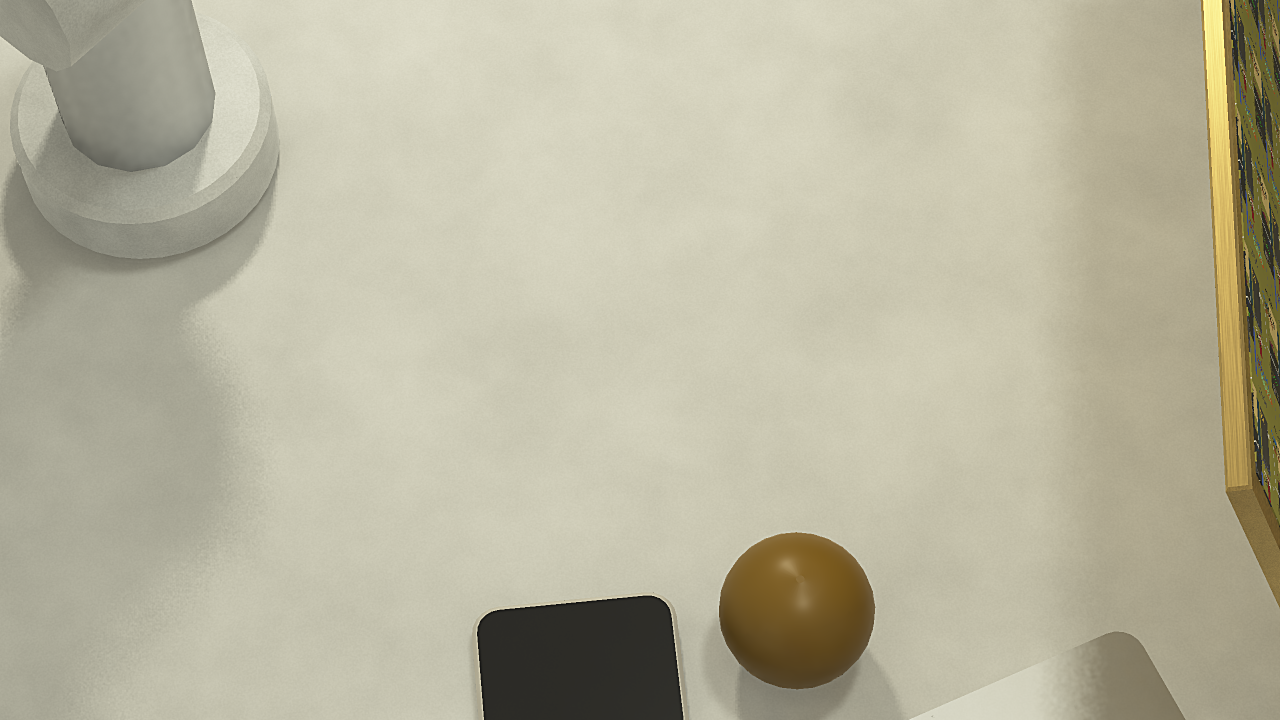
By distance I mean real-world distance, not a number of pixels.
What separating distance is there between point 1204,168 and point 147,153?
425mm

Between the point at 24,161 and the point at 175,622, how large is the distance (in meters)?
0.198

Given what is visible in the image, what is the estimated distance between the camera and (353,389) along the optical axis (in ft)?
3.527

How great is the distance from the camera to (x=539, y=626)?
1.018m

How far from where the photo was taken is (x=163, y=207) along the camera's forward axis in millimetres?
1075

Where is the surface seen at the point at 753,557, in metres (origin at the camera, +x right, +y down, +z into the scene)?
(0.041, 0.071, 0.987)

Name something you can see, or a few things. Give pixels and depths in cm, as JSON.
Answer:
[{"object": "ball", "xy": [796, 610], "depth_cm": 97.1}]

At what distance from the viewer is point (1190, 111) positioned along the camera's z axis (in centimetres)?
113.3

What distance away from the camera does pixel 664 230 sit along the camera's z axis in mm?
1108

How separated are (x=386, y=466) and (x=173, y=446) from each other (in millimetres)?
83

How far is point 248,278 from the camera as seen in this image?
3.606 feet

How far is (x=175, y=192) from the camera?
1.077 m

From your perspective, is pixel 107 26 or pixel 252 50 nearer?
pixel 107 26

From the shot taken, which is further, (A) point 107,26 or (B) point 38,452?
(B) point 38,452

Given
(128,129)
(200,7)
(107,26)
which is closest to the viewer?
(107,26)

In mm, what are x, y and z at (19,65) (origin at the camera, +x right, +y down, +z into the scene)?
(-259, -123, 1148)

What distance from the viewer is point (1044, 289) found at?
109.4cm

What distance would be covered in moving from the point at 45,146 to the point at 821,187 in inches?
12.24
